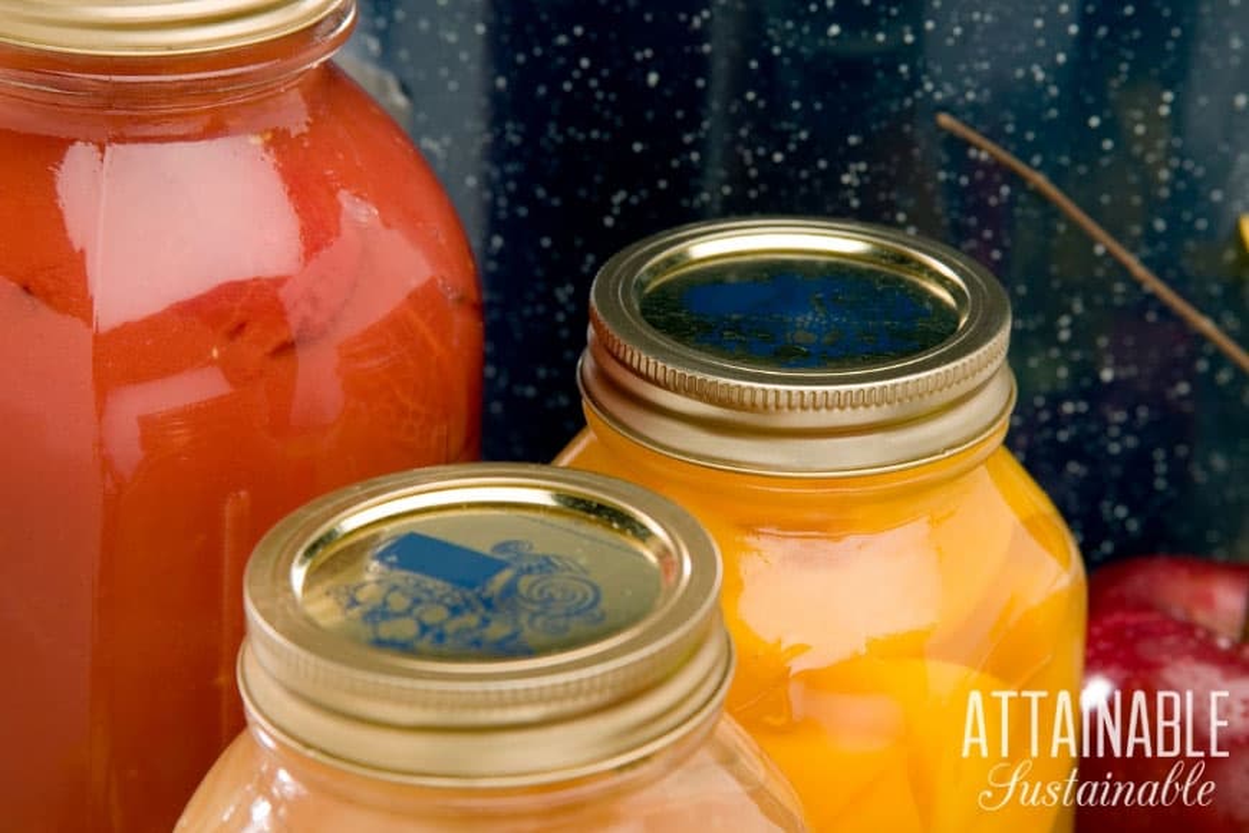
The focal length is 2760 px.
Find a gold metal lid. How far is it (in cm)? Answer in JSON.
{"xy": [485, 624], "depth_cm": 41.2}
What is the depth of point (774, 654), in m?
0.481
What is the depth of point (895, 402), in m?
0.480
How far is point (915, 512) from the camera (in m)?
0.497
